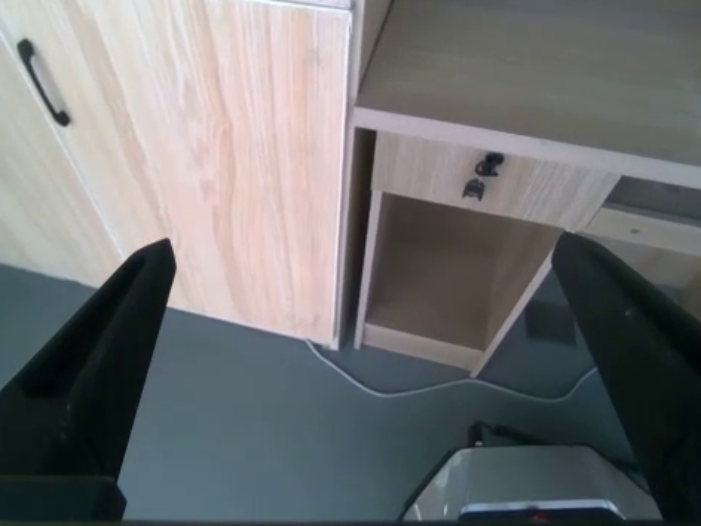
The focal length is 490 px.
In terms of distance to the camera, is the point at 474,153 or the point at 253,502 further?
the point at 253,502

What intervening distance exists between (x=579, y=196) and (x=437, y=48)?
0.244 meters

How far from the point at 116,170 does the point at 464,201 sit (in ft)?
1.596

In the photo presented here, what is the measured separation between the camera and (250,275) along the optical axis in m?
0.825

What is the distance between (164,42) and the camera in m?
0.490

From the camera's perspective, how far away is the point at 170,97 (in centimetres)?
54.7

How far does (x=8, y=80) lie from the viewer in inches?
22.71

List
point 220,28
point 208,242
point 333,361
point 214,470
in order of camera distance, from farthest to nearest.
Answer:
point 333,361 > point 214,470 > point 208,242 > point 220,28

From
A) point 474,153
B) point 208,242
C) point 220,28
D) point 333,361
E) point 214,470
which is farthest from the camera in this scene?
point 333,361

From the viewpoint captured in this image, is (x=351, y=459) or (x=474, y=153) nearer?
(x=474, y=153)

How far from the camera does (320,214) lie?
2.180 feet

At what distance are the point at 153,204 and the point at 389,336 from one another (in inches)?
20.65

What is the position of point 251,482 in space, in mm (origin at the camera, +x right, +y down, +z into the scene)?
(-190, 418, 885)

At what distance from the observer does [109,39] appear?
499 millimetres

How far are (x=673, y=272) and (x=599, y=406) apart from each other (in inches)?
16.97

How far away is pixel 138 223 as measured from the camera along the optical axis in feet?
2.506

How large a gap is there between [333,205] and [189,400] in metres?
0.580

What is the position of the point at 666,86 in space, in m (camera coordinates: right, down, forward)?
(0.358, -0.201, 0.572)

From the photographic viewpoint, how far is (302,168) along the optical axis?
601mm

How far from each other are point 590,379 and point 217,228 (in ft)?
2.768

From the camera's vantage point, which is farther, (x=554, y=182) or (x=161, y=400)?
(x=161, y=400)

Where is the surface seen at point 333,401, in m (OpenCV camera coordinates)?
(-0.039, 0.290, 0.988)

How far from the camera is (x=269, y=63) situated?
1.607ft
